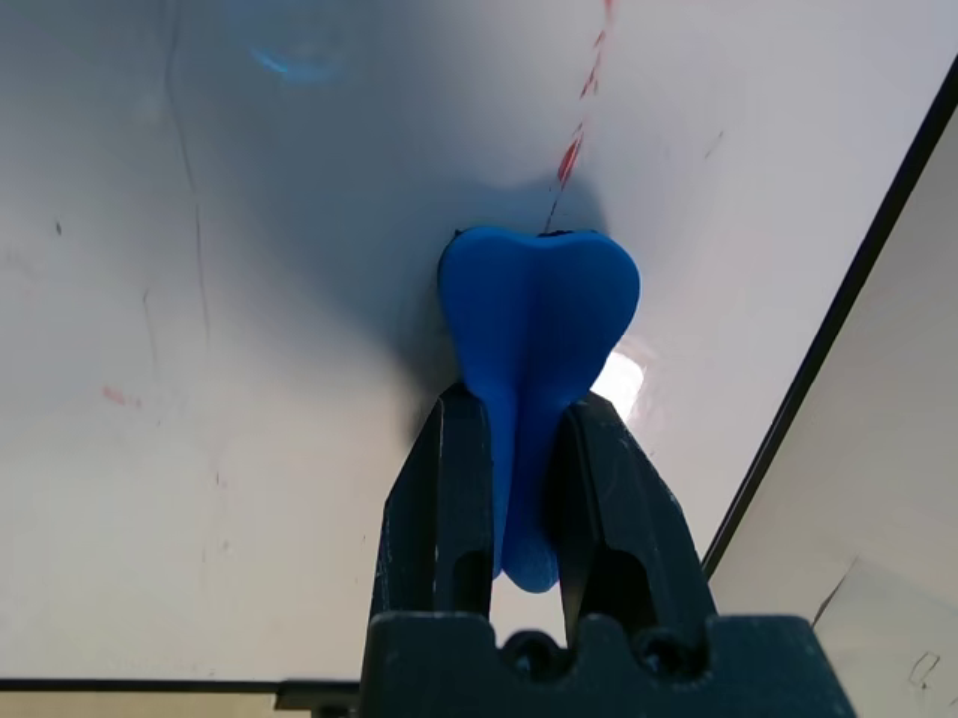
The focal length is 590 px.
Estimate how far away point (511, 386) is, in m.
0.11
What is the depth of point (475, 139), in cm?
10.4
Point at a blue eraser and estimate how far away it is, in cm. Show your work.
Pixel: (539, 320)
Endpoints: (539, 235), (539, 591)
Apparent size = 591 − 235 = 356 px
Actual size ≈ 6.8 cm
Depth = focal length × actual size ÷ apparent size = 590 × 6.8 ÷ 356 = 11.3 cm
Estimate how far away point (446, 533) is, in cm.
7.8
